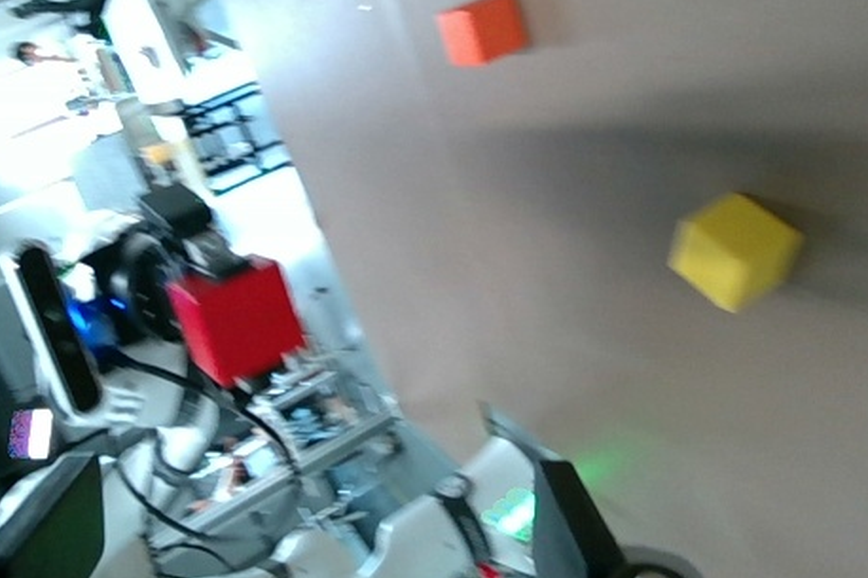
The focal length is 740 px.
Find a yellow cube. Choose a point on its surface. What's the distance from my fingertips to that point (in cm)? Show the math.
Where the fingertips would meet: pixel (325, 476), depth ≈ 16.4 cm
Yellow cube: pixel (734, 249), depth ≈ 46.0 cm
Forward = object depth − fingertip depth = 46.0 − 16.4 = 29.6 cm
Right of the fingertips ≈ 23.8 cm
Down from the fingertips ≈ -3.5 cm
Total distance = √(forward² + right² + down²) = √(29.6² + 23.8² + (-3.5)²) = 38.1 cm
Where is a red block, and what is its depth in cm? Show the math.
Pixel: (241, 325)
Opposite edges: (224, 279), (257, 376)
Size in the image = √((257 − 224)² + (376 − 279)²) = 102 px
Physical size ≈ 5.3 cm
Depth = focal length × physical size ÷ size in the image = 740 × 5.3 ÷ 102 = 38.5 cm
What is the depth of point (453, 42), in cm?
65.3
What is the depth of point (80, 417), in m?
0.48
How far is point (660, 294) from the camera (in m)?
0.62
